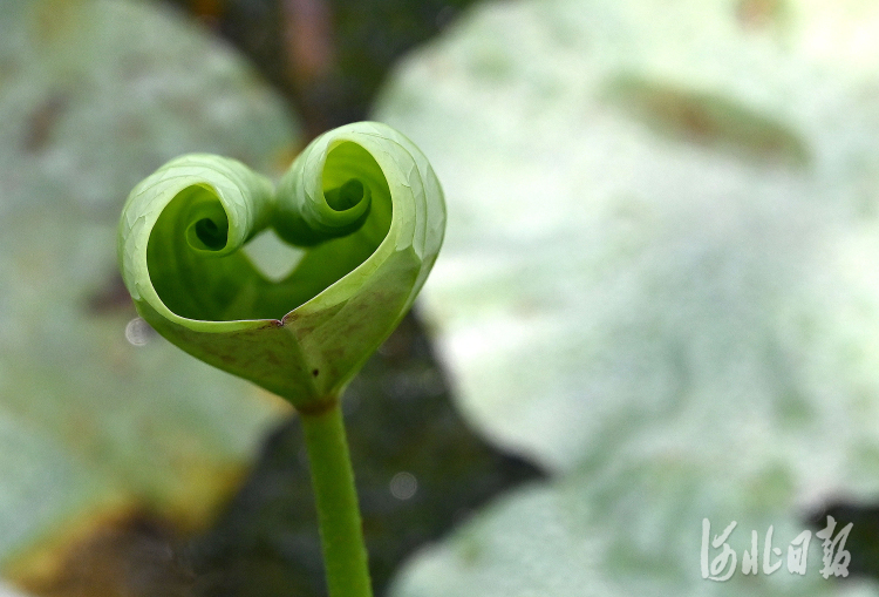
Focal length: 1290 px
### distance from camera to the leaf spiral?
The leaf spiral sits 0.34 m from the camera.

